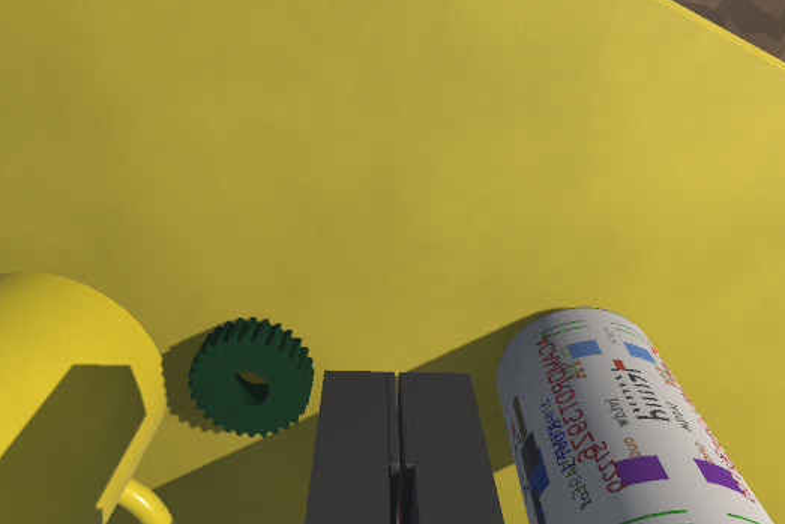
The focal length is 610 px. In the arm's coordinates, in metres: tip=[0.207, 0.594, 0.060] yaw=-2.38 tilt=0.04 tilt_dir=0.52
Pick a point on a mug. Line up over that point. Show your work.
Mug: at (0, 472)
Going straight down, the gripper lands at: (397, 233)
Error right in the image: about -0.093 m
Error up in the image: about -0.033 m
Image right, in the arm's axes = (cos(yaw), sin(yaw)) = (cos(-2.38), sin(-2.38)) = (-0.724, -0.690)
Image up, in the arm's axes = (-sin(yaw), cos(yaw)) = (0.690, -0.724)
Move = error right * image right + error up * image up = -0.093 * (-0.724, -0.690) + (-0.033) * (0.690, -0.724) = (0.045, 0.088) m
New position = tip + move = (0.207, 0.594) + (0.045, 0.088) = (0.252, 0.682) m
Distance to move = sqrt(0.045^2 + 0.088^2) = 0.099 m
Lined up already (within 0.02 m)? 0.099 >= 0.02, so no
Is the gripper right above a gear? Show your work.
Gear: at (246, 397)
Going straight down, the gripper lands at: (397, 233)
Error right in the image: about -0.052 m
Error up in the image: about -0.060 m
Image right, in the arm's axes = (cos(yaw), sin(yaw)) = (cos(-2.38), sin(-2.38)) = (-0.724, -0.690)
Image up, in the arm's axes = (-sin(yaw), cos(yaw)) = (0.690, -0.724)
Move = error right * image right + error up * image up = -0.052 * (-0.724, -0.690) + (-0.060) * (0.690, -0.724) = (-0.004, 0.079) m
New position = tip + move = (0.207, 0.594) + (-0.004, 0.079) = (0.203, 0.673) m
Distance to move = sqrt((-0.004)^2 + 0.079^2) = 0.079 m
Lined up (within 0.02 m)? 0.079 >= 0.02, so no
